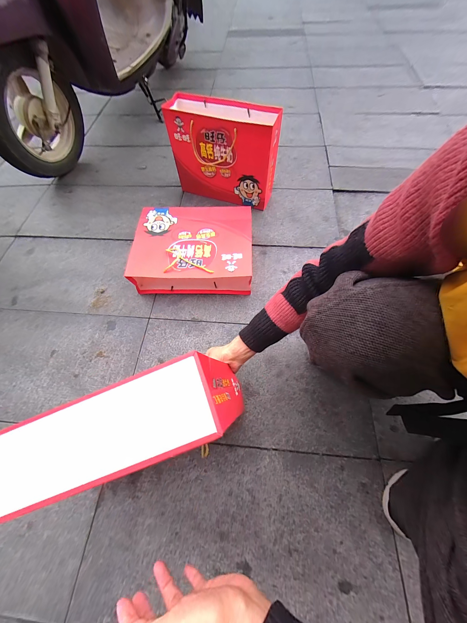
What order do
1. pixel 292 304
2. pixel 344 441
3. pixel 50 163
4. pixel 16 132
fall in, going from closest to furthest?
pixel 292 304 < pixel 344 441 < pixel 16 132 < pixel 50 163

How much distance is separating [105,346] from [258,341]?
439mm

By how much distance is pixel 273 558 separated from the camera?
41.0cm

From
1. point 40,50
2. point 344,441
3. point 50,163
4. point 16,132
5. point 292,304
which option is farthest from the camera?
point 50,163

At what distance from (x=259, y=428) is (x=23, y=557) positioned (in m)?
0.521

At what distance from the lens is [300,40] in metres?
1.534

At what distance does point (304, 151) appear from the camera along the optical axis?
0.958m

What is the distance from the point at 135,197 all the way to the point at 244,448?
963 mm

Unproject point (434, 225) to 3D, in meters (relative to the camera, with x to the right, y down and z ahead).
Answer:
(0.167, -0.072, 0.181)

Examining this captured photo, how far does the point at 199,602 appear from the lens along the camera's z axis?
19.3cm

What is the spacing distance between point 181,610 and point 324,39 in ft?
8.704

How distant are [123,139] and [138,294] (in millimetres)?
1037

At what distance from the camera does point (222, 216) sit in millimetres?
684

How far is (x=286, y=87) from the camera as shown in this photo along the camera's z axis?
1.181 metres

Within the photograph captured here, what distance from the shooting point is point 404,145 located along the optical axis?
947mm

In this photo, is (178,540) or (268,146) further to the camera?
(268,146)

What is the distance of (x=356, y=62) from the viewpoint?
1333mm

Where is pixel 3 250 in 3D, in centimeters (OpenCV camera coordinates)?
(-80.4, -21.3, 76.0)

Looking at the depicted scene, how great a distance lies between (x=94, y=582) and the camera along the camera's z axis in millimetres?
399

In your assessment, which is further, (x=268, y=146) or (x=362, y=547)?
(x=268, y=146)

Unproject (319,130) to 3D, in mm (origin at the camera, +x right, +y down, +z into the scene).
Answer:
(406, -853, 1029)

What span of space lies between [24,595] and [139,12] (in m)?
1.791

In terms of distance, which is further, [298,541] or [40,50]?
[40,50]
